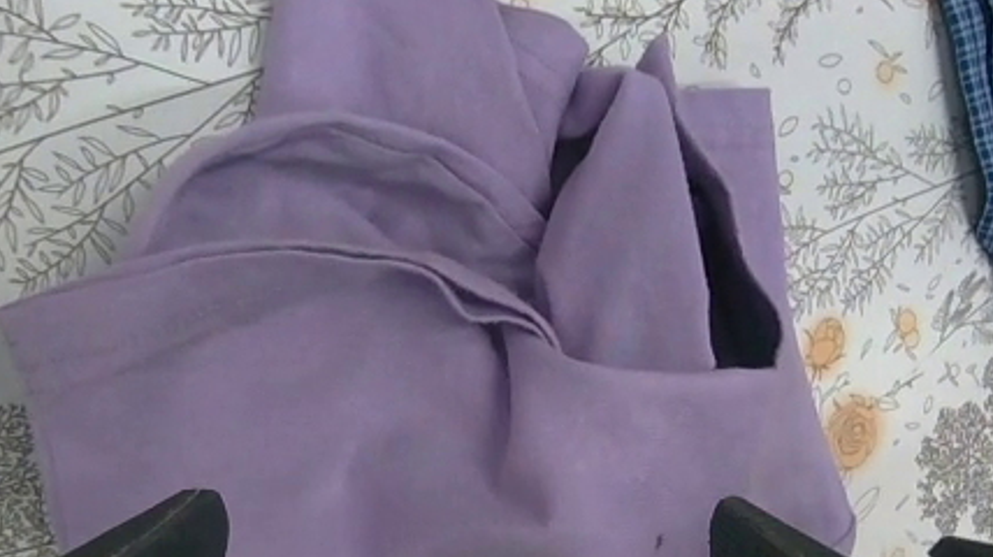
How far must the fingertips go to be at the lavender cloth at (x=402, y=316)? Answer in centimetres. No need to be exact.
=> Approximately 8 centimetres.
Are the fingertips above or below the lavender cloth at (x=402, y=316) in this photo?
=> Below.
